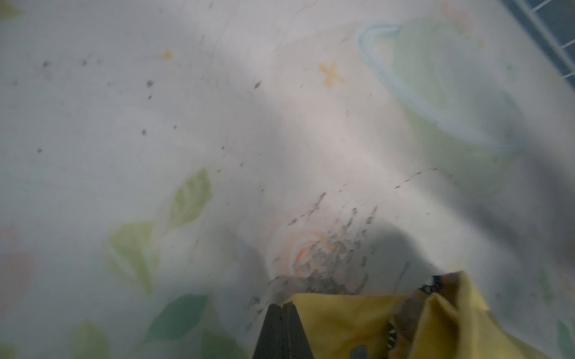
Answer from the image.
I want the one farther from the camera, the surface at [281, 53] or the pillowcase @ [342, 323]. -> the surface at [281, 53]
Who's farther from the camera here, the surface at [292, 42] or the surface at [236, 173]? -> the surface at [292, 42]
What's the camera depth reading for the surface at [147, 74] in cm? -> around 11.0 centimetres
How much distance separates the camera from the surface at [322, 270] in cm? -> around 12.5 centimetres
